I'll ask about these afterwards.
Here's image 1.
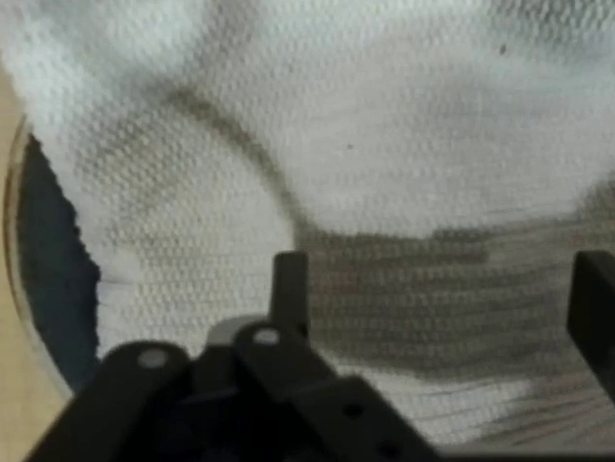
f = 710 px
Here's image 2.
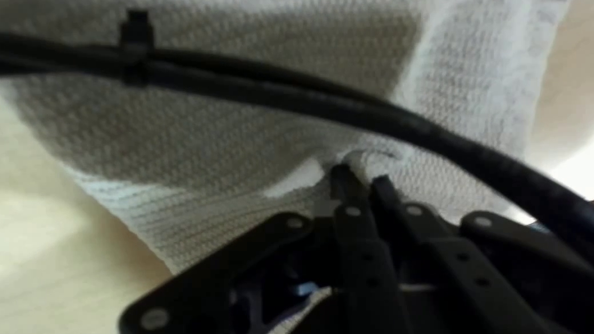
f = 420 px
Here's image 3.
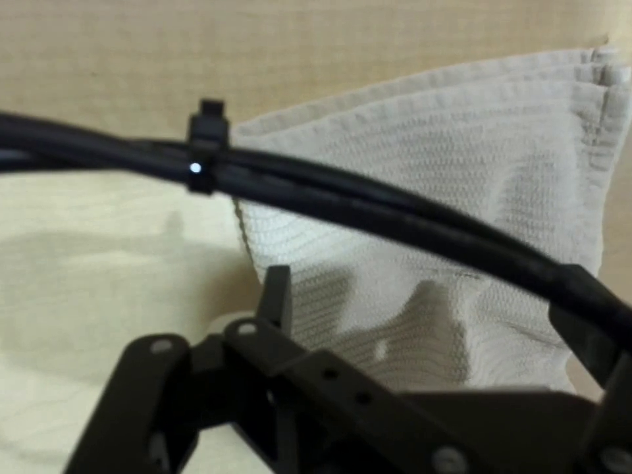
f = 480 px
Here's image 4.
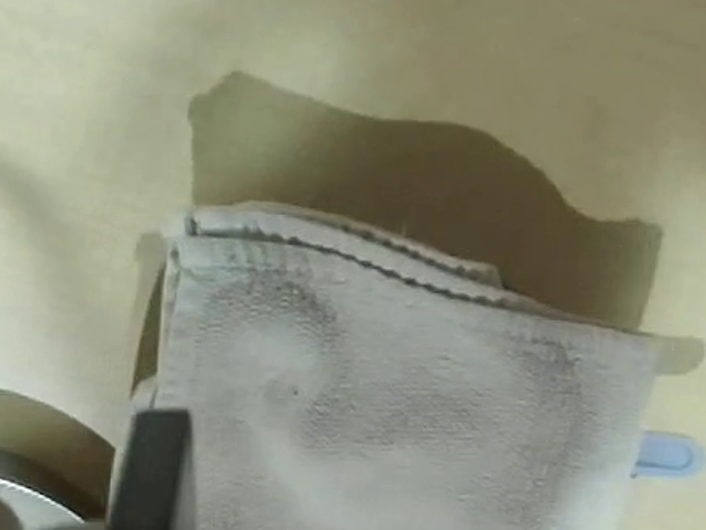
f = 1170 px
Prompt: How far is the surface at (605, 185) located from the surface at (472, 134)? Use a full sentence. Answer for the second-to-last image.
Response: A straight line from the surface at (605, 185) to the surface at (472, 134) would be 8.8 cm long.

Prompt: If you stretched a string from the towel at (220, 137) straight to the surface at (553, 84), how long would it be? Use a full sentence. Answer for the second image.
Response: From the towel at (220, 137) to the surface at (553, 84) it is 17.7 cm.

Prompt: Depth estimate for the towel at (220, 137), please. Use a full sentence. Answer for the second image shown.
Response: The towel at (220, 137) appears at a camera distance of 14.0 cm.

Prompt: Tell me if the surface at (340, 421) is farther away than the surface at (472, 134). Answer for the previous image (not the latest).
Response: no

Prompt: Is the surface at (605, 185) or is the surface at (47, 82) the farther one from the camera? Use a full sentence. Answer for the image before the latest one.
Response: Of the surface at (605, 185) and the surface at (47, 82), the more distant from the viewpoint is the surface at (605, 185).

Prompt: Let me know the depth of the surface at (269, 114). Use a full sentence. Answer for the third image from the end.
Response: The distance between the camera and the surface at (269, 114) comes out to 14.3 cm.

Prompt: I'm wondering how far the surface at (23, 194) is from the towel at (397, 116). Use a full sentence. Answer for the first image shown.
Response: The segment joining the towel at (397, 116) and the surface at (23, 194) has a length of 9.1 cm.

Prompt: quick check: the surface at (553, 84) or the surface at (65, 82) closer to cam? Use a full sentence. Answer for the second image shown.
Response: When the surface at (553, 84) and the surface at (65, 82) are compared by distance to the camera, the closer is the surface at (65, 82).

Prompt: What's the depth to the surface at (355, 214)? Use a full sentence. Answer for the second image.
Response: Seen from the camera, the surface at (355, 214) lies at a depth of 12.9 cm.

